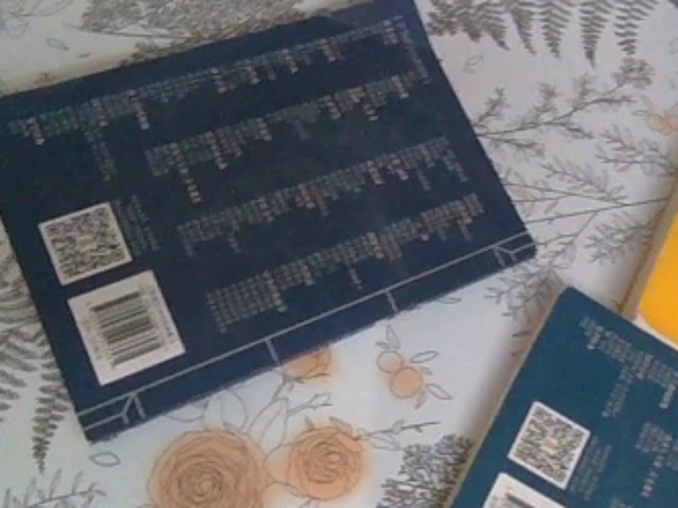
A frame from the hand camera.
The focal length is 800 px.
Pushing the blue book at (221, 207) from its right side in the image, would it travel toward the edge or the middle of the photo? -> the edge
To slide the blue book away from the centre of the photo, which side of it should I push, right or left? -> right
